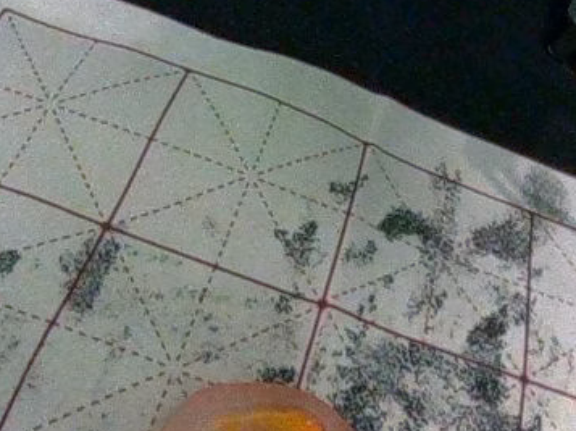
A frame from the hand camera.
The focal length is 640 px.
**Question:** How far into the scene is the surface at x=462, y=357, counting from the camera? (in centimeters) Number only.
**Answer:** 27.8

**Question:** Guess how far the surface at x=76, y=292 is from the lens. (in centimeters) Number only.
**Answer:** 25.2

**Question:** Let me know the depth of the surface at x=10, y=63. (in centimeters) Number only.
**Answer:** 30.9

